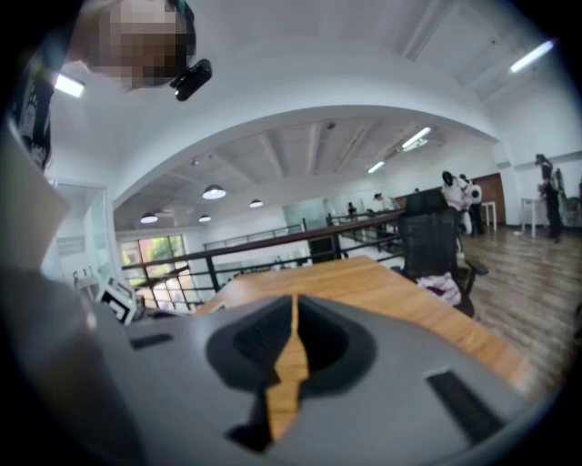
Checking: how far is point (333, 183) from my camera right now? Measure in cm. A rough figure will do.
Roughly 615 cm.
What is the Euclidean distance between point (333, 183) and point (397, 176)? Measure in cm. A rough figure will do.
roughly 283 cm
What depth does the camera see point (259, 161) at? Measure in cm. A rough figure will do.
About 467 cm.
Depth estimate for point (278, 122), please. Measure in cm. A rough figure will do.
I'd say 119 cm.
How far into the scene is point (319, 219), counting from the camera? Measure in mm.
Maybe 6762 mm.
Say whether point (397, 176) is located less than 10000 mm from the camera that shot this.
yes
